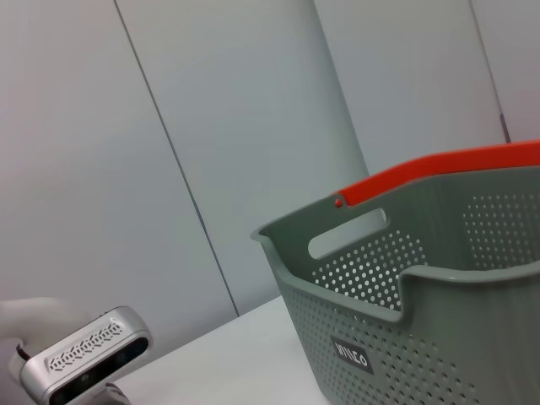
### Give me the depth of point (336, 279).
610 millimetres

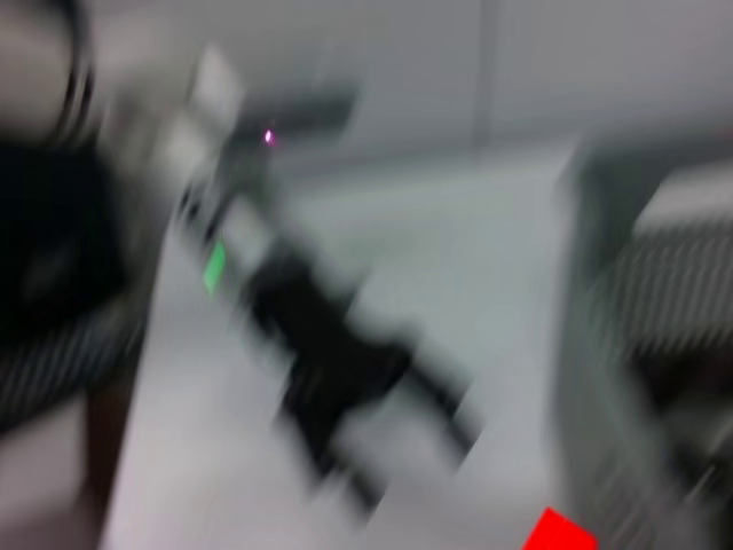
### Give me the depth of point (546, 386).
511 millimetres

